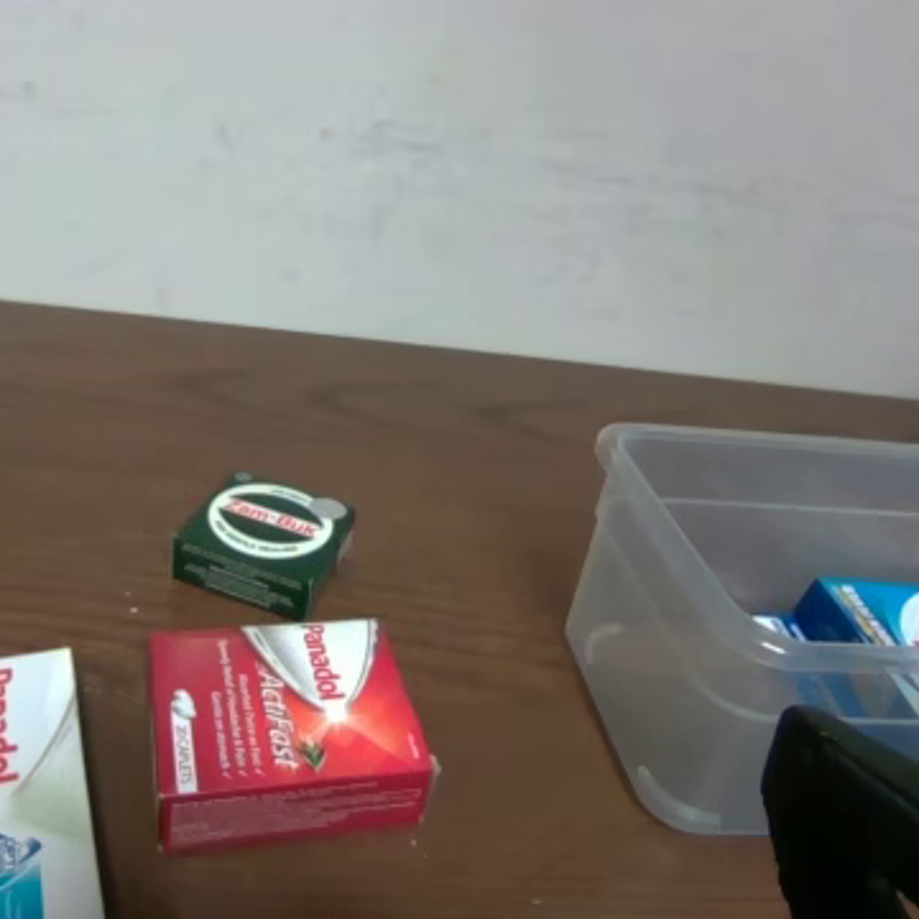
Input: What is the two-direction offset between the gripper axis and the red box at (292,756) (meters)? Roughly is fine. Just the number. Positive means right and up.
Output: -0.02, -0.13
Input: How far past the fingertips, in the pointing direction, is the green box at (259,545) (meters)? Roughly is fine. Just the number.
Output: 0.23
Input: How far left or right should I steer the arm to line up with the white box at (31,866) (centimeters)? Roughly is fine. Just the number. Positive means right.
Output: -9
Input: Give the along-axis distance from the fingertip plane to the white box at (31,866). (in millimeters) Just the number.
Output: 80
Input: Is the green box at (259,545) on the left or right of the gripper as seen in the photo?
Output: left
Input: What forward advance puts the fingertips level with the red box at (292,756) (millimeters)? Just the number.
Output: 123
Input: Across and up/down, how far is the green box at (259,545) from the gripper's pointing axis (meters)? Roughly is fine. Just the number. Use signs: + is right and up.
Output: -0.04, -0.12
